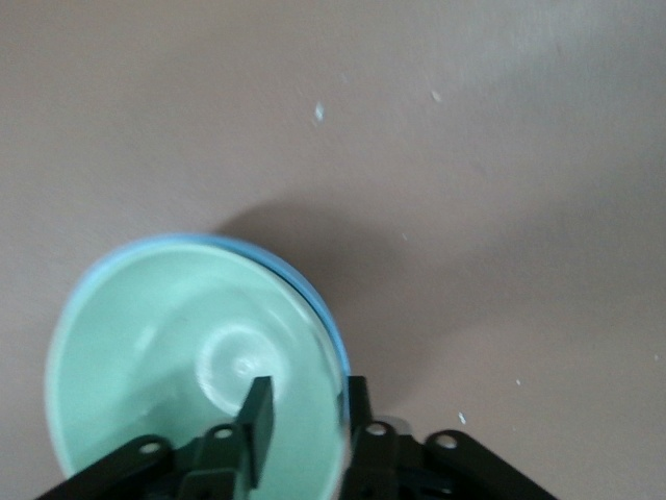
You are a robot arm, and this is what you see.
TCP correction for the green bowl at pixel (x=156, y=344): left by 79 mm and up by 9 mm
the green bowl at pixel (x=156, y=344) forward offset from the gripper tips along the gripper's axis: 40 mm
